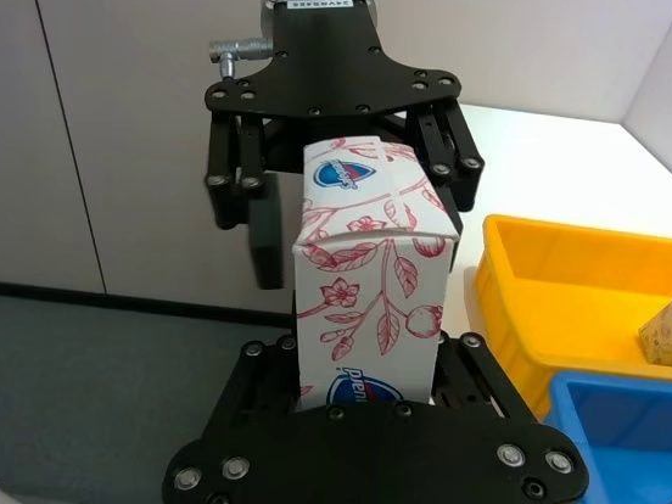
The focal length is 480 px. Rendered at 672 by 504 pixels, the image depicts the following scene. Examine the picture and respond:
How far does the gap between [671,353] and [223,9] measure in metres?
0.80

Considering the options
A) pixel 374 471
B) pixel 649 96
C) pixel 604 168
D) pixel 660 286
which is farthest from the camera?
pixel 649 96

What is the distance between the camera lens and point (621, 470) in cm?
33.0

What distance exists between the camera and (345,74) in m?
0.18

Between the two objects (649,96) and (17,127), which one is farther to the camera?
(17,127)

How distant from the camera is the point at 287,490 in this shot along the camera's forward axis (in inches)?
4.26

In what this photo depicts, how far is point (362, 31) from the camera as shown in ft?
0.67

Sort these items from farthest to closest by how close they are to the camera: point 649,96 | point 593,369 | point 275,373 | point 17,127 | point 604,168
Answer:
point 17,127 → point 649,96 → point 604,168 → point 593,369 → point 275,373

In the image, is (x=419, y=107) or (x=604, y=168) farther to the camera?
(x=604, y=168)

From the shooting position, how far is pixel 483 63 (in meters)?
0.83

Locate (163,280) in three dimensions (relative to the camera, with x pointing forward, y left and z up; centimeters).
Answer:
(122.4, 43.7, -7.3)

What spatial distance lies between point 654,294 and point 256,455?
0.47 m

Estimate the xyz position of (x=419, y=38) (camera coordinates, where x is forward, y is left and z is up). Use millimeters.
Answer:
(819, -144, 370)

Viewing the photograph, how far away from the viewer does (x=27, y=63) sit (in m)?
0.89

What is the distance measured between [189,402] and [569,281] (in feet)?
2.94

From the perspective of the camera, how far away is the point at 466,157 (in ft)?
0.50

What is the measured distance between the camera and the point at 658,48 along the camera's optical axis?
77.2 cm

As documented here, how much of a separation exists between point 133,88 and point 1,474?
798mm

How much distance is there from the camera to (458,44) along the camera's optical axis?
2.683ft

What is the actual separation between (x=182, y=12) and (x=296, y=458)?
873mm

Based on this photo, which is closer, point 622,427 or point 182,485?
point 182,485

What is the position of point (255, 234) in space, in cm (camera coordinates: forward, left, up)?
(13.6, 2.3, 0.5)

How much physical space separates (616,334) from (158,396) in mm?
976
